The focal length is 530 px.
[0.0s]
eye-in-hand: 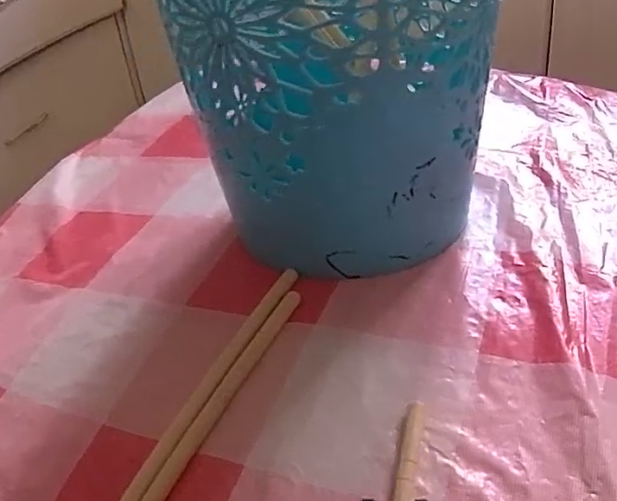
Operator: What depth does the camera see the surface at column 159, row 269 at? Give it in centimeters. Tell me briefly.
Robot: Around 22.0 cm.
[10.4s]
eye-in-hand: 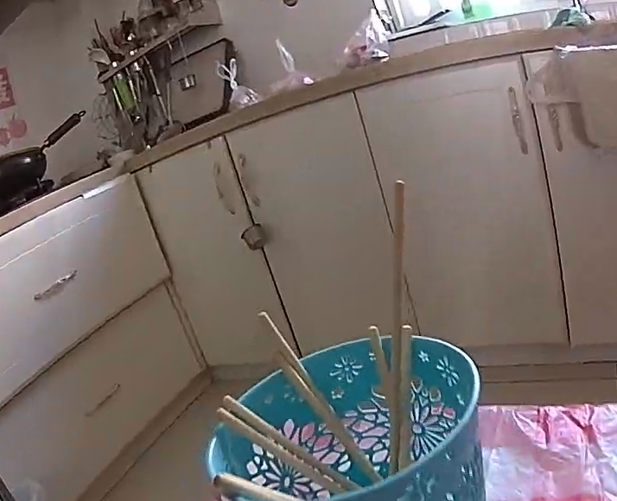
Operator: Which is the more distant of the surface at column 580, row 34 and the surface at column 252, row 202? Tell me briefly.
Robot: The surface at column 252, row 202, I'd say.
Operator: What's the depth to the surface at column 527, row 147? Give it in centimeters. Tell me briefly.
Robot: Depth: 100.9 cm.
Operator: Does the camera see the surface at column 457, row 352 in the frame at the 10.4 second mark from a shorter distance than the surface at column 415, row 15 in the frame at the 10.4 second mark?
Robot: yes
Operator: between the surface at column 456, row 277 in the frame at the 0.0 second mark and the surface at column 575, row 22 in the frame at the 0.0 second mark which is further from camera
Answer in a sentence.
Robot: The surface at column 575, row 22 in the frame at the 0.0 second mark is deeper.
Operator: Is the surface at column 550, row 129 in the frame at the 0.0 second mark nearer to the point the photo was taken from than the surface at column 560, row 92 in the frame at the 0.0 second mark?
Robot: yes
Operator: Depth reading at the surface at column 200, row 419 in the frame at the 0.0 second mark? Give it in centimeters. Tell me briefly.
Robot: 14.9 cm or so.
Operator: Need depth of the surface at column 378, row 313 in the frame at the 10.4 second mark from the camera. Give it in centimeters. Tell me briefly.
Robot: About 131.8 cm from the camera.
